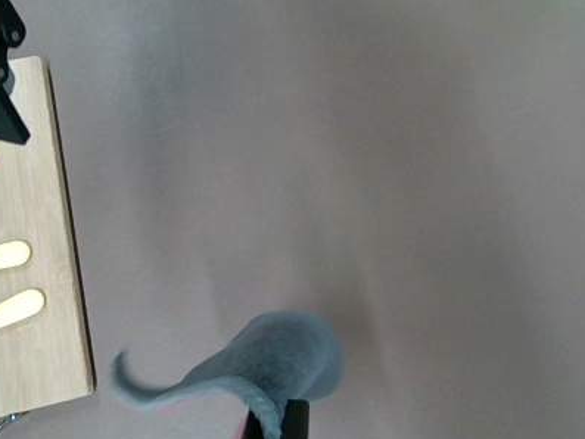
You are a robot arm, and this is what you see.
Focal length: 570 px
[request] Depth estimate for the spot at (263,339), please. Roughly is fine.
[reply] Roughly 19 cm
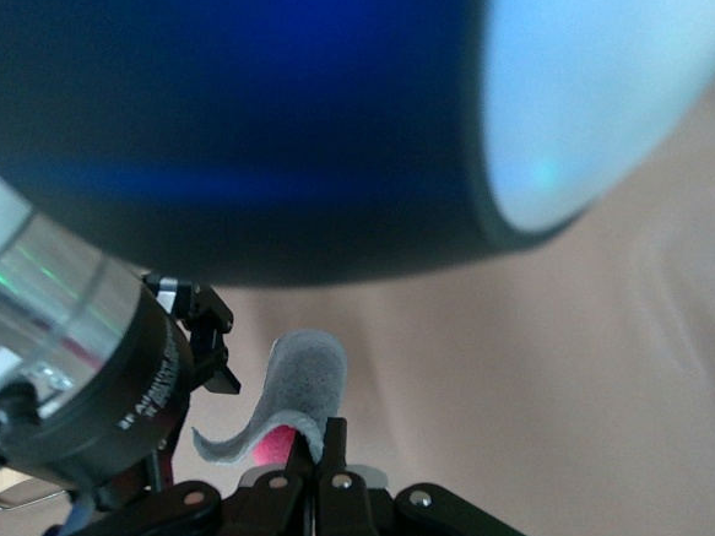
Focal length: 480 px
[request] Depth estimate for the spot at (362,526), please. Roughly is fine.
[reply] Roughly 9 cm
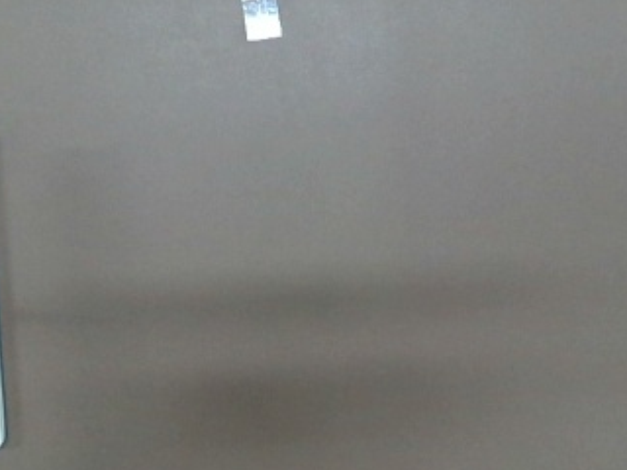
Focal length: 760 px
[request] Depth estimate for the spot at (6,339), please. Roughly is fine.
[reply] Roughly 56 cm
